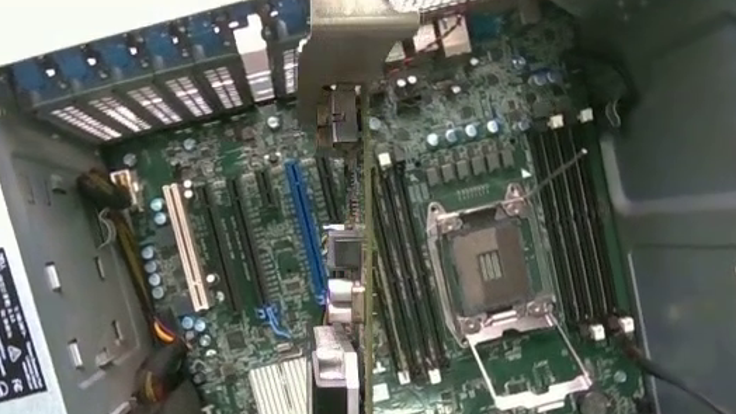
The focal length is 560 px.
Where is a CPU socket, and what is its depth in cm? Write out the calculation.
Pixel: (486, 249)
Edges: (470, 208), (537, 409)
Size in the image = √((537 - 470)² + (409 - 208)²) = 212 px
True size ≈ 13.7 cm
Distance from the camera = focal length · true size / size in the image = 560 · 13.7 / 212 = 36.2 cm
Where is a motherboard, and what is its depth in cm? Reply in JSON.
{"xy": [496, 223], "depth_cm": 37.7}
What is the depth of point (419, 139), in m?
0.37
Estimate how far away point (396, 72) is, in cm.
36.7
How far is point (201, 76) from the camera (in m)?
0.28
